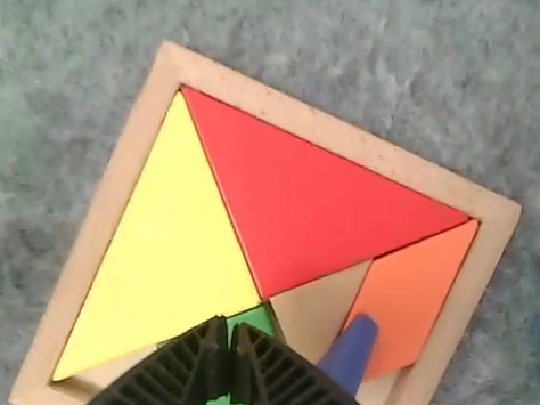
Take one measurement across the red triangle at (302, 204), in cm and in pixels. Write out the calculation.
Actual span ~ 4.9 cm
Endpoints: (260, 295), (327, 151)
Apparent span = sqrt((327 - 260)**2 + (295 - 151)**2) = 159 px
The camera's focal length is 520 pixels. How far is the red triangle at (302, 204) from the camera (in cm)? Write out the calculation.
Depth = focal length * actual span / apparent span = 520 * 4.9 / 159 = 16.0 cm
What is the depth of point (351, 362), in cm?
14.8
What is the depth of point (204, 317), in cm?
16.1
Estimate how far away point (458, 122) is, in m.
0.17
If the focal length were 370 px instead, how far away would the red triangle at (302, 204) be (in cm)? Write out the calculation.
Depth = focal length * actual span / apparent span = 370 * 4.9 / 159 = 11.4 cm
